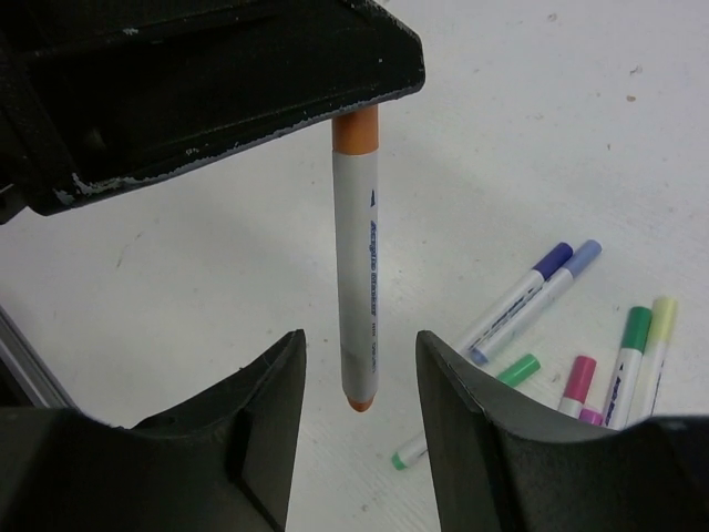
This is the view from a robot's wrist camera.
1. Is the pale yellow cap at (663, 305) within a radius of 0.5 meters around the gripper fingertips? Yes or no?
yes
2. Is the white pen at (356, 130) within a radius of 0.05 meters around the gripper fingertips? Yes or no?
no
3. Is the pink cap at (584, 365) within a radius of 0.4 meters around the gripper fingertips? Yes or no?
yes
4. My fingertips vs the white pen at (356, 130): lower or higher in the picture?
lower
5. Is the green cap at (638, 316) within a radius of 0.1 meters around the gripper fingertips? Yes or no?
no
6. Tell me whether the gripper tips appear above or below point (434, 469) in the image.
above
